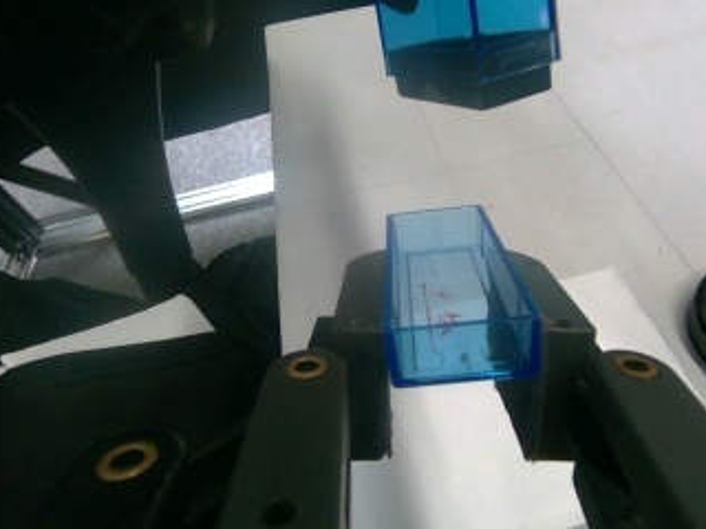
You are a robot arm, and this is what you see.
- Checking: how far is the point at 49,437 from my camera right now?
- 0.201 m
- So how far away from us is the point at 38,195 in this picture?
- 1.461 m
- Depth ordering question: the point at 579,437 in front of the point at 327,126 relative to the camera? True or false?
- true
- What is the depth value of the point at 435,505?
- 0.174 m
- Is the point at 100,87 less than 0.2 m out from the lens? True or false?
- false
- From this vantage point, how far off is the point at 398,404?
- 0.201 m
